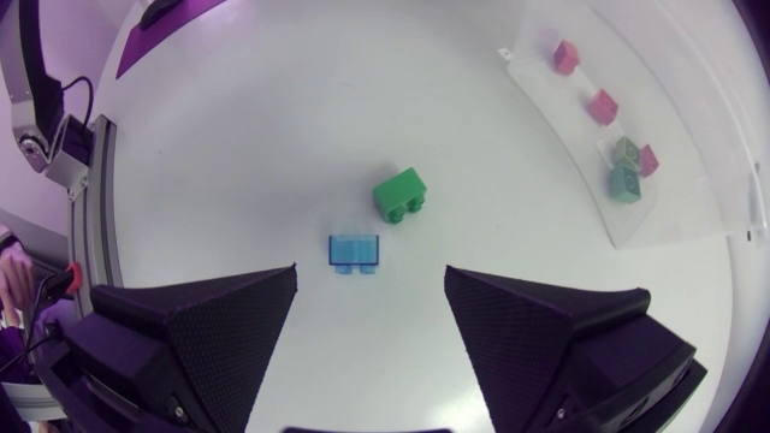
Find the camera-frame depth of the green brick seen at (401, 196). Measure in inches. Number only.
7.0
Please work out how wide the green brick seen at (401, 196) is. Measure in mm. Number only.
35
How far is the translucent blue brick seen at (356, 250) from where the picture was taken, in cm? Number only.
17.0
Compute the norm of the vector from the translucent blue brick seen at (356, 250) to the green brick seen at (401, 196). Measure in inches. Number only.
1.8
